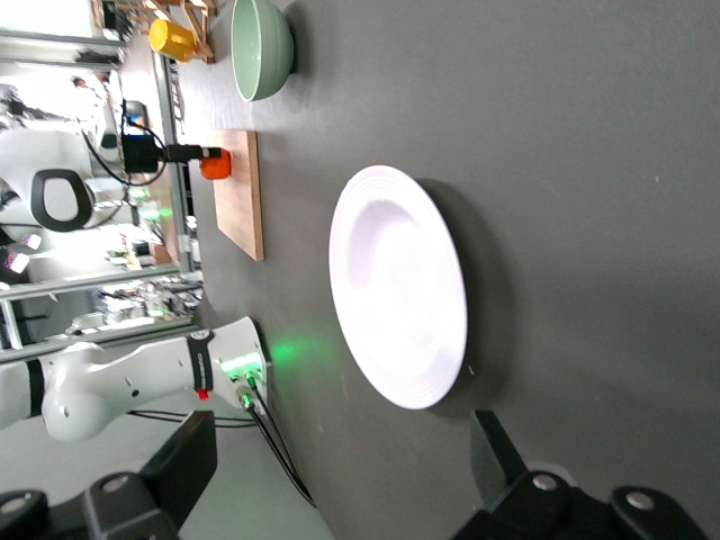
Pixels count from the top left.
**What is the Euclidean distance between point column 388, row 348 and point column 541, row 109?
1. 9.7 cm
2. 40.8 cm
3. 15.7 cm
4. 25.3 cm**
4

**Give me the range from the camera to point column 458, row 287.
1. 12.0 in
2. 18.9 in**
1

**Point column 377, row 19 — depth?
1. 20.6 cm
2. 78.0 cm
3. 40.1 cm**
3

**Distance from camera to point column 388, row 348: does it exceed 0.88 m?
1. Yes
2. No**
2

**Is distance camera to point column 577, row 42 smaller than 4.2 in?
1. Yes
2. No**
2

